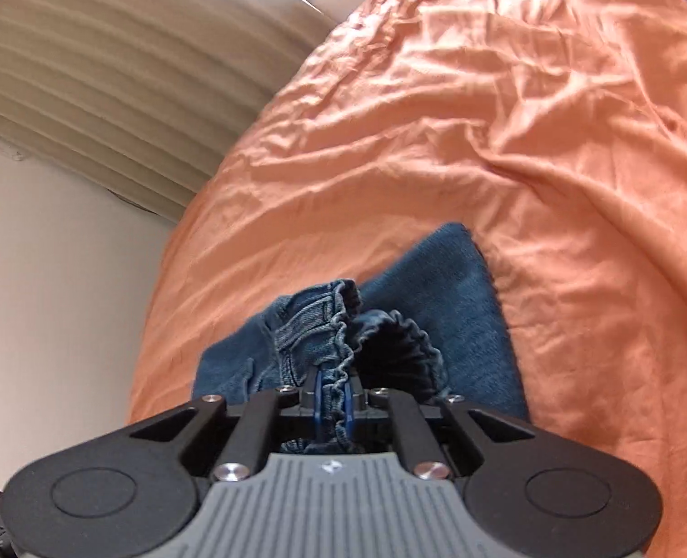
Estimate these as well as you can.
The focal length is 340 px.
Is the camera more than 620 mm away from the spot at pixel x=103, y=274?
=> Yes.
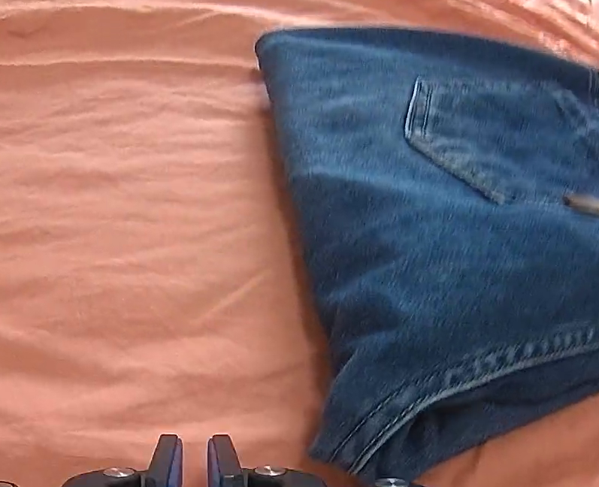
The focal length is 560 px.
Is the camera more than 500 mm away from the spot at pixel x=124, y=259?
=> No.
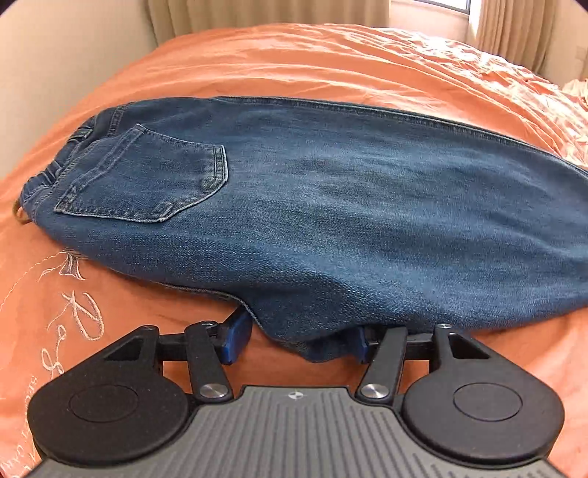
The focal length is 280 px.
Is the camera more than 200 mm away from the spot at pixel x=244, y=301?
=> No.
